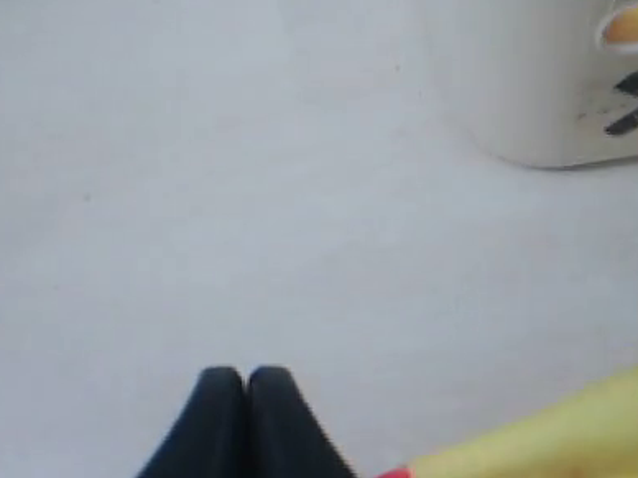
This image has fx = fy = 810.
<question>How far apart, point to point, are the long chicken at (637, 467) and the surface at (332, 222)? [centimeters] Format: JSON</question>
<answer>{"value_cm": 18}</answer>
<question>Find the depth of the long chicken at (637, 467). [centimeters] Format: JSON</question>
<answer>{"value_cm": 24}</answer>
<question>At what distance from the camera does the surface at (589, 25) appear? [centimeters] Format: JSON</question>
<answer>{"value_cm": 28}</answer>
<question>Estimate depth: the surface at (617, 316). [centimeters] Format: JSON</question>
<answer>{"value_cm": 35}</answer>
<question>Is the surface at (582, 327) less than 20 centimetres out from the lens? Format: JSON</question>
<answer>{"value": false}</answer>
